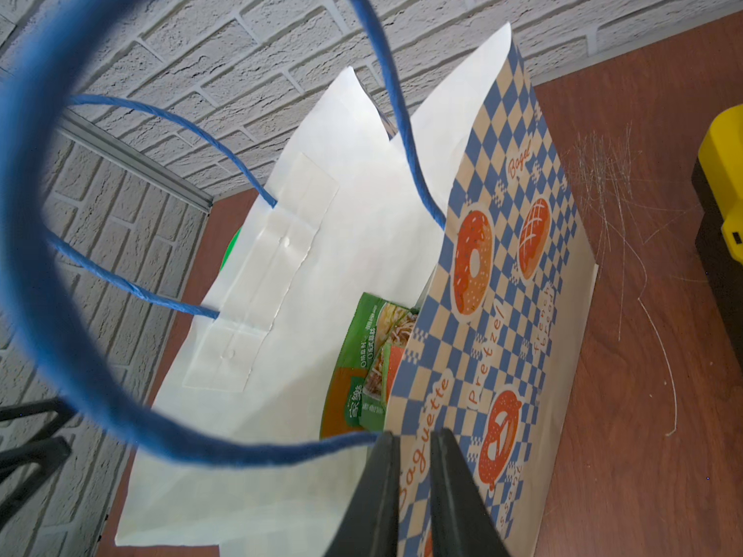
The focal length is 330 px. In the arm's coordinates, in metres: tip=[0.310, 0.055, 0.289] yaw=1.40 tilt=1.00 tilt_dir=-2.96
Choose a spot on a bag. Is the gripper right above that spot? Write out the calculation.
Bag: at (352, 237)
Where the gripper would land: (541, 442)
Offset right in the picture ≈ -0.105 m
Offset up in the picture ≈ 0.135 m
Picture right, in the arm's axes = (cos(yaw), sin(yaw)) = (cos(1.40), sin(1.40)) = (0.170, 0.985)
Picture up, in the arm's axes = (-sin(yaw), cos(yaw)) = (-0.985, 0.170)
Move = offset right × picture right + offset up × picture up = -0.105 × (0.170, 0.985) + 0.135 × (-0.985, 0.170) = (-0.151, -0.080) m
Goal = tip + move = (0.310, 0.055) + (-0.151, -0.080) = (0.159, -0.025) m
Length of the move = √((-0.151)² + (-0.080)²) = 0.171 m
Lined up (within 0.02 m)? 0.171 ≥ 0.02, so no
